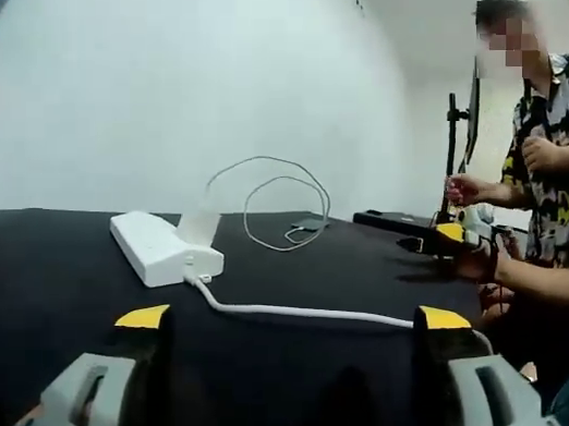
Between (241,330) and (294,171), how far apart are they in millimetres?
830

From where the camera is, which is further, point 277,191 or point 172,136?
point 277,191

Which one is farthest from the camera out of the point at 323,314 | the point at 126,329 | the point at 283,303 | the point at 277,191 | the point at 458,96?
the point at 458,96

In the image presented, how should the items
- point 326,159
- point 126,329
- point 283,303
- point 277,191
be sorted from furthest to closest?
point 326,159, point 277,191, point 283,303, point 126,329

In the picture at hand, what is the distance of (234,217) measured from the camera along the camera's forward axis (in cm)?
67.3

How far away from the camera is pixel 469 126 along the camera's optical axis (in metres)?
0.711

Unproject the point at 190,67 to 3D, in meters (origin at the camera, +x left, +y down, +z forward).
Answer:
(0.271, -0.411, 0.517)

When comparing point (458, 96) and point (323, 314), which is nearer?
point (323, 314)

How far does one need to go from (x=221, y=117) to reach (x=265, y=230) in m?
0.373

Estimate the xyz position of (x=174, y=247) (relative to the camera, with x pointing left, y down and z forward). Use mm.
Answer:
(117, 37, 224)

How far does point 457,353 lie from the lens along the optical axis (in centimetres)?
5.6

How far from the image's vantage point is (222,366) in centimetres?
11.8

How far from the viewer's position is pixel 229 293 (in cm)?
22.0

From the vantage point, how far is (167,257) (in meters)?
0.204

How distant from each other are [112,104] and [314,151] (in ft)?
2.691

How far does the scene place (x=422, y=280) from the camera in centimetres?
31.3

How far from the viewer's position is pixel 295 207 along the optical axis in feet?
3.241

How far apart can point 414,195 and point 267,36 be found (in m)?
1.997

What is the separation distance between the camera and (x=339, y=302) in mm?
233

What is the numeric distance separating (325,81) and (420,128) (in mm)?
1536

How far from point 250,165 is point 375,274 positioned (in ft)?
1.858

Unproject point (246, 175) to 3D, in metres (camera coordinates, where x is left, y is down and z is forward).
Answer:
(0.127, -0.125, 0.765)

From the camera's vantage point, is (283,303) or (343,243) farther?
(343,243)
